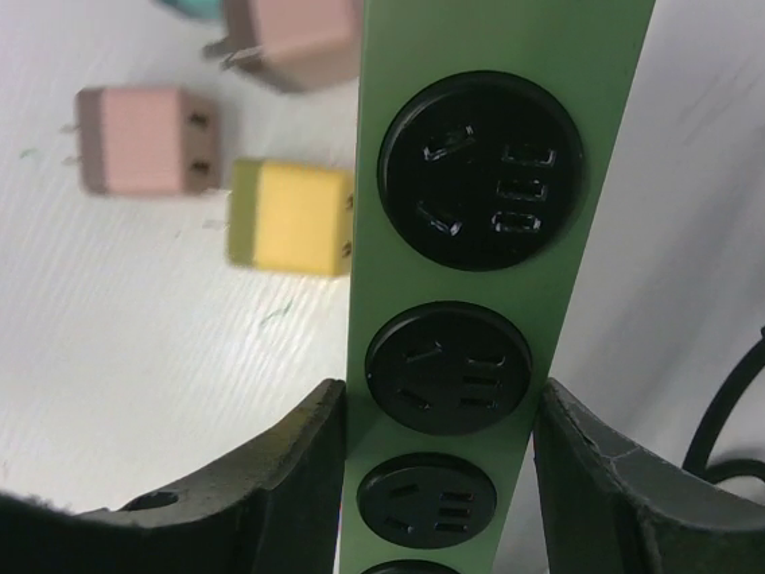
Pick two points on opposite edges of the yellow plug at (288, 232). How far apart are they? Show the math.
Actual size ~ 4.0 cm
Edge pixels: (285, 273), (296, 162)
Size in pixels = sqrt((296 - 285)**2 + (273 - 162)**2) = 112 px
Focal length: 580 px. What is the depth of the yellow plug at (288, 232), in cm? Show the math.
Distance from the camera = focal length * actual size / size in pixels = 580 * 4.0 / 112 = 20.7 cm
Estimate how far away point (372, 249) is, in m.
0.116
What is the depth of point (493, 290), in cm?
12.0
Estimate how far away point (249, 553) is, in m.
0.066
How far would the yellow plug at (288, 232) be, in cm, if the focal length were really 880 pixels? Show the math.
Distance from the camera = focal length * actual size / size in pixels = 880 * 4.0 / 112 = 31.4 cm
